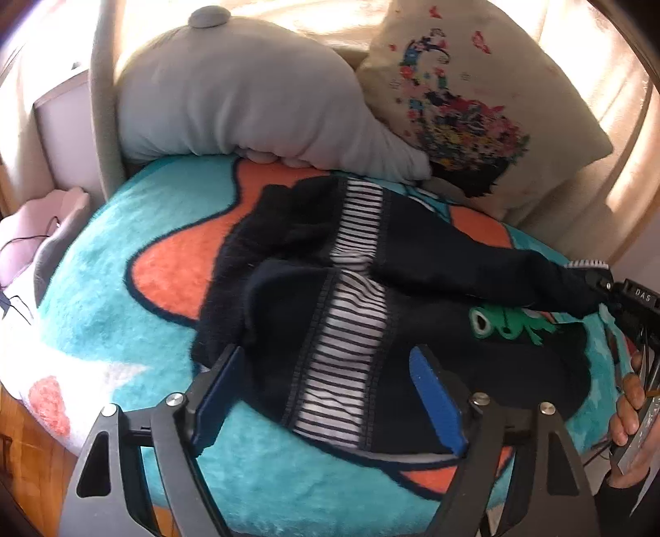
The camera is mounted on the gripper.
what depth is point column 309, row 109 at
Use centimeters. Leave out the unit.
22.4

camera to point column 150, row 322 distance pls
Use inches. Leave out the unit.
5.9

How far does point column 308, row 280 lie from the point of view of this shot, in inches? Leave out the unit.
6.1

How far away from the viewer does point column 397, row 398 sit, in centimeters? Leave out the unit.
15.0

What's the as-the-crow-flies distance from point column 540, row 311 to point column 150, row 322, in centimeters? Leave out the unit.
39.8

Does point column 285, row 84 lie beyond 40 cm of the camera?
no

